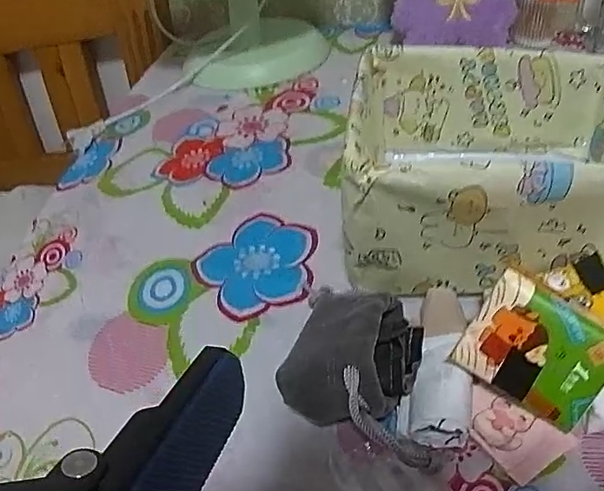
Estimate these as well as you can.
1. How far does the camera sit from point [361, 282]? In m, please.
~0.312 m
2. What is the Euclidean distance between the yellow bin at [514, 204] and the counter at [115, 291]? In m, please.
~0.266 m
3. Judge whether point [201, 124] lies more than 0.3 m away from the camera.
Yes
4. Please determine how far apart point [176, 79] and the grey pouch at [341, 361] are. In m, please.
~0.456 m
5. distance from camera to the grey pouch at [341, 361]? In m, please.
~0.245 m
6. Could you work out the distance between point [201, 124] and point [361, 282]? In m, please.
~0.273 m
